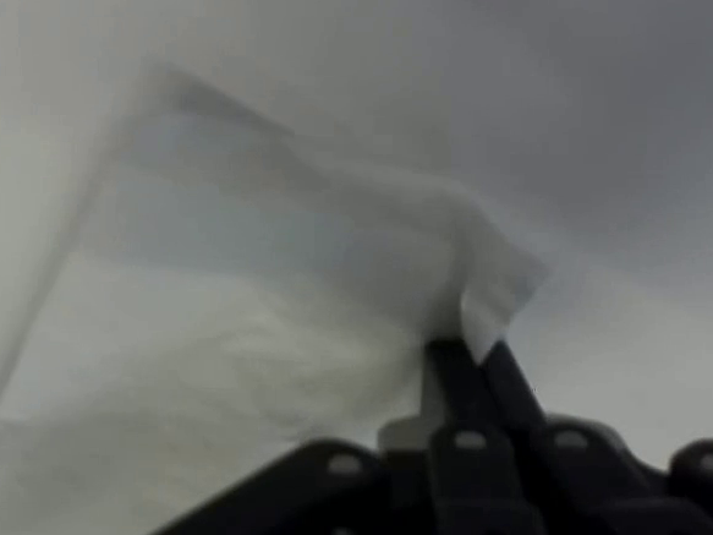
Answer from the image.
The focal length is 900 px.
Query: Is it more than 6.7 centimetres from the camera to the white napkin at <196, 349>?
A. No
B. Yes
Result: B. Yes
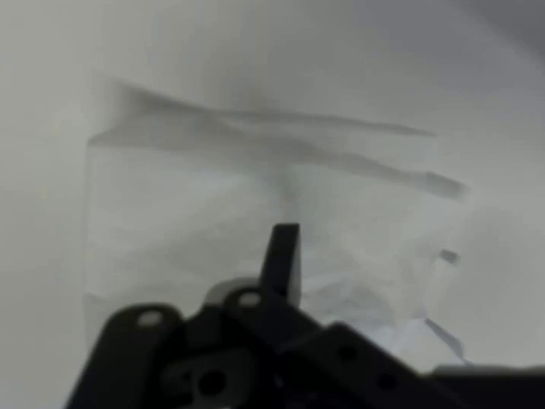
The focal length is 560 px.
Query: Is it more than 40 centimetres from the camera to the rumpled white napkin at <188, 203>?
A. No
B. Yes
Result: A. No
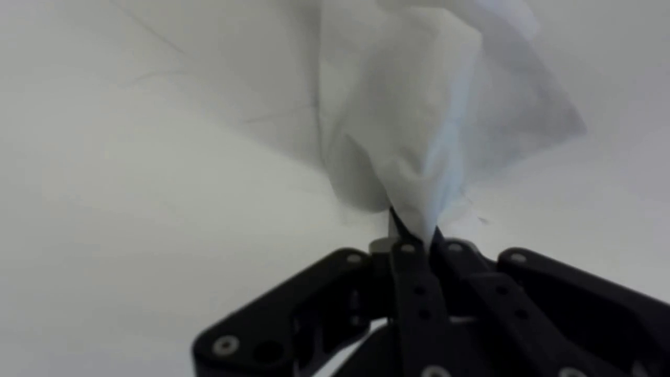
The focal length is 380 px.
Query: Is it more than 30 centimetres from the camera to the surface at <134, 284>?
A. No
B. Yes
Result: A. No
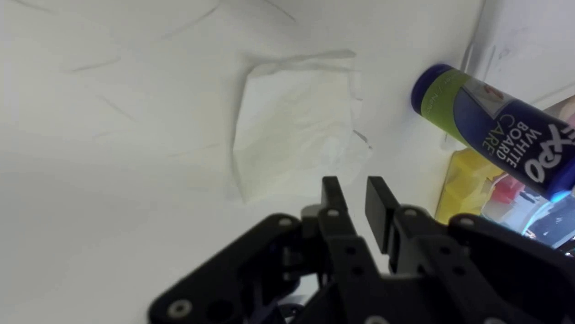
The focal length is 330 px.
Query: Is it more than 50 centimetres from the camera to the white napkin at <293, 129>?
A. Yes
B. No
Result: B. No
